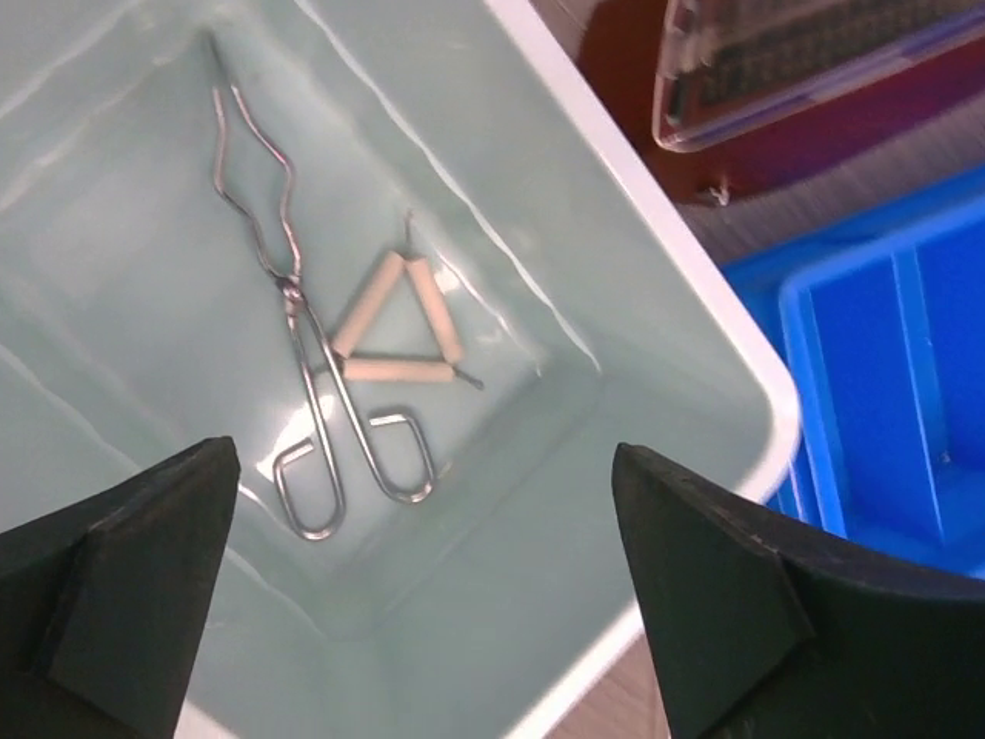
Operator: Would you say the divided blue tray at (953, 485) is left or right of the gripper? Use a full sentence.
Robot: Compared with the jaws, the divided blue tray at (953, 485) is off to the right.
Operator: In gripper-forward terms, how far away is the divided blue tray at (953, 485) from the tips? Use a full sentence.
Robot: Measured along the approach axis, the fingertips are short of the divided blue tray at (953, 485) by 12.9 cm.
